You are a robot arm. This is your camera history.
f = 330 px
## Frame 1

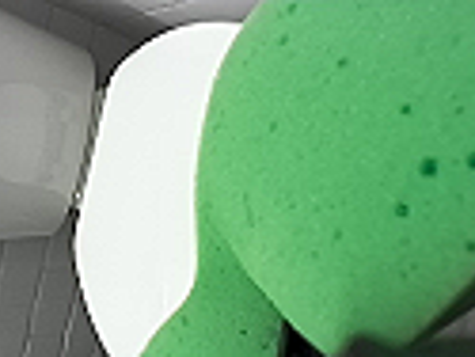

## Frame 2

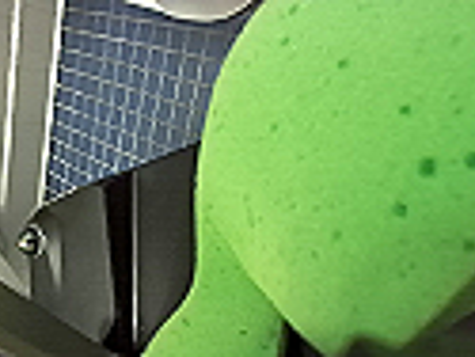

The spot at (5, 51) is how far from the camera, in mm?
Measured from the camera, the spot at (5, 51) is 878 mm away.
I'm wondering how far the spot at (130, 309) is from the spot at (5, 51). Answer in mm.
The 3D distance between the spot at (5, 51) and the spot at (130, 309) comes to 790 mm.
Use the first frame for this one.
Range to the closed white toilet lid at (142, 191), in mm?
As far as I can tell, the closed white toilet lid at (142, 191) is 381 mm from the camera.
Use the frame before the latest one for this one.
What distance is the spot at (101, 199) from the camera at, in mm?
The distance from the camera to the spot at (101, 199) is 433 mm.
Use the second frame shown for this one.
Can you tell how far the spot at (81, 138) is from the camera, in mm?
The spot at (81, 138) lies at roughly 926 mm from the camera.
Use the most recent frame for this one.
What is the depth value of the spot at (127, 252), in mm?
The spot at (127, 252) has a depth from the camera of 476 mm.
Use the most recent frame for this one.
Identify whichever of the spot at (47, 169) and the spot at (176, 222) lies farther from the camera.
Between the spot at (47, 169) and the spot at (176, 222), the more distant from the lens is the spot at (47, 169).
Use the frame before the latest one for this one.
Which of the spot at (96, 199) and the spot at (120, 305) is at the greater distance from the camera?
Between the spot at (96, 199) and the spot at (120, 305), the object deeper in the scene is the spot at (96, 199).
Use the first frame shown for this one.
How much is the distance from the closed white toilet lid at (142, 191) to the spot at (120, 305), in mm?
Measured in 3D, the distance from the closed white toilet lid at (142, 191) to the spot at (120, 305) is 127 mm.
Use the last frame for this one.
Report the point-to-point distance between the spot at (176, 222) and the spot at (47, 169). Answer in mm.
The spot at (176, 222) and the spot at (47, 169) sit about 788 mm from each other.
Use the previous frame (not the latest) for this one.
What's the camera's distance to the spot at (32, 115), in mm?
The camera sees the spot at (32, 115) at a depth of 518 mm.
